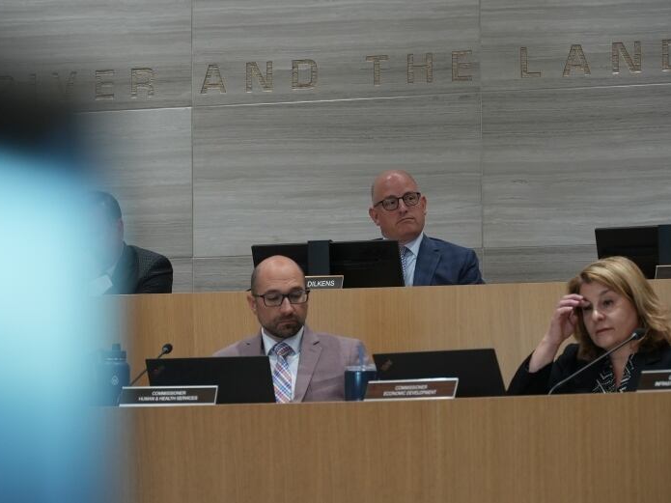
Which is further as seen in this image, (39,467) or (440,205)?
(440,205)

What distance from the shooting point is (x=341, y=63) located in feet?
39.5

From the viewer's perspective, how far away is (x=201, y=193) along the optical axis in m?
12.1

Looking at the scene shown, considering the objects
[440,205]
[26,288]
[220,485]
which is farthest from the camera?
[440,205]

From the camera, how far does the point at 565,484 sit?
13.9 feet

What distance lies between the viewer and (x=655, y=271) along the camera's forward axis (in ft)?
25.7

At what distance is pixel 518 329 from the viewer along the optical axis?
764 centimetres

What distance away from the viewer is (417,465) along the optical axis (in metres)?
4.32

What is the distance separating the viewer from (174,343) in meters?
7.91

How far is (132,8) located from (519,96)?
8.41 ft

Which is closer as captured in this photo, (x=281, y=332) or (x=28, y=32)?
(x=28, y=32)

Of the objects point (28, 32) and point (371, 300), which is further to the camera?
point (371, 300)

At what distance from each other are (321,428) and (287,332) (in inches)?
105

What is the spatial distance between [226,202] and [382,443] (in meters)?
7.77

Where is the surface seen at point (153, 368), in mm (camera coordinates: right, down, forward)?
(-492, 317, 5401)

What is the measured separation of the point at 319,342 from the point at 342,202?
16.3 feet

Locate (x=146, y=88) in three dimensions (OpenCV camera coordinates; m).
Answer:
(-1.17, -1.01, 12.33)

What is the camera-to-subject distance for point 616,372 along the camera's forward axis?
6286 mm

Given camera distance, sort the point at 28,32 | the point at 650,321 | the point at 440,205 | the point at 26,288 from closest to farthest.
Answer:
the point at 26,288, the point at 28,32, the point at 650,321, the point at 440,205

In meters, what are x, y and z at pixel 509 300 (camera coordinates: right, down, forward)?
(0.67, 0.19, 7.67)

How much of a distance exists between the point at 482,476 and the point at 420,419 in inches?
8.4

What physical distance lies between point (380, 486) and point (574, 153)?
7383 millimetres

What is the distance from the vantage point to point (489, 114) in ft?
38.1
